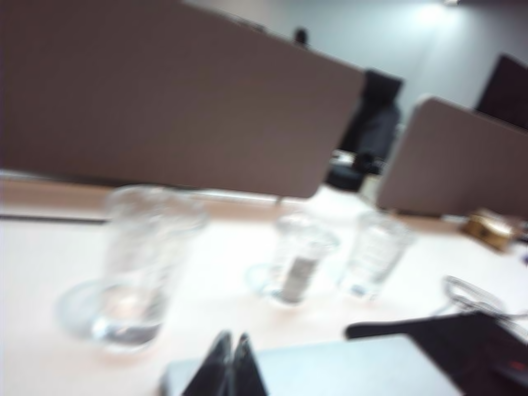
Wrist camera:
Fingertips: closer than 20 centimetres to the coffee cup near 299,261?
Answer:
No.
